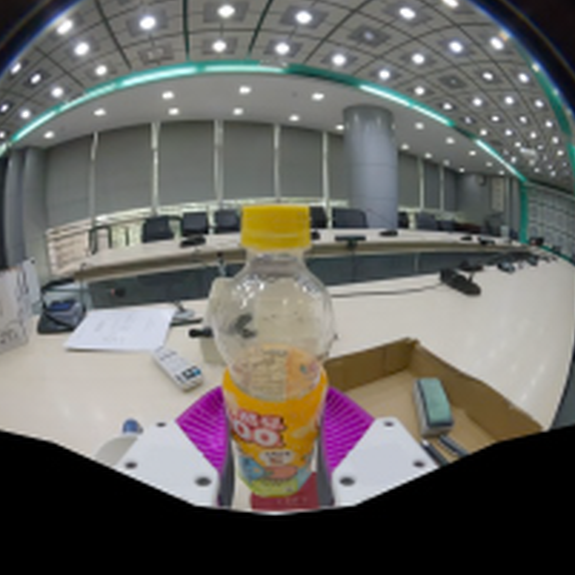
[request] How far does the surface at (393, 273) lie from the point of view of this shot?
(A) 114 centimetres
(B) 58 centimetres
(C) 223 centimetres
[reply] (C) 223 centimetres
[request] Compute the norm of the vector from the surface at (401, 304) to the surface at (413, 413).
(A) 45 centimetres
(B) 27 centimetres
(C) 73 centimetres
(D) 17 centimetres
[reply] (A) 45 centimetres
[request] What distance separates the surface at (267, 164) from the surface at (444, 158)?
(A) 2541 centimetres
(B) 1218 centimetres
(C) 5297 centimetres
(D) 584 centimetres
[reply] (D) 584 centimetres
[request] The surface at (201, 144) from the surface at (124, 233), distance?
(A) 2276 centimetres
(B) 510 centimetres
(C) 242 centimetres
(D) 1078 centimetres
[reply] (C) 242 centimetres
